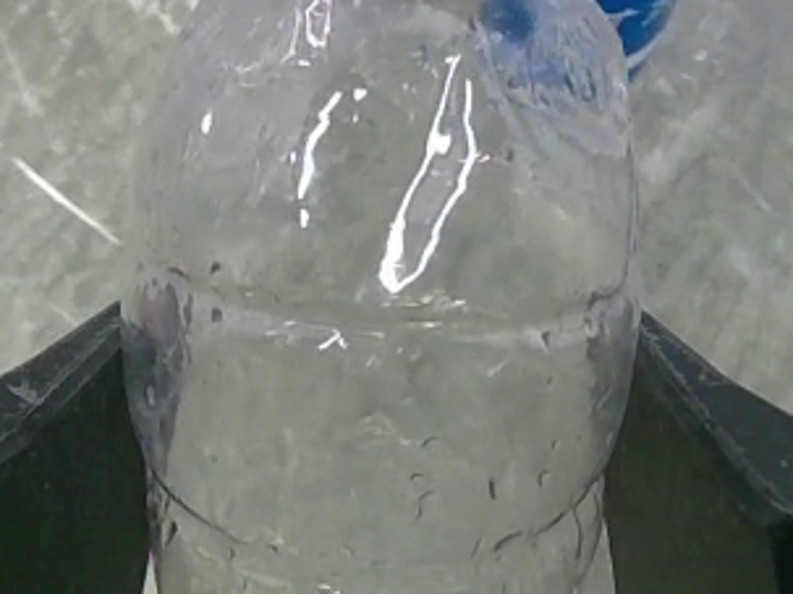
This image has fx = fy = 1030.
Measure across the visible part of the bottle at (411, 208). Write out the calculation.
True size ≈ 5.4 cm
Opposite edges: (137, 208), (634, 208)
Size in the image = 634 - 137 = 497 px
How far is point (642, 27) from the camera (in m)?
0.32
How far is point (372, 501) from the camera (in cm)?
10.1
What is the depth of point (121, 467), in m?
0.12
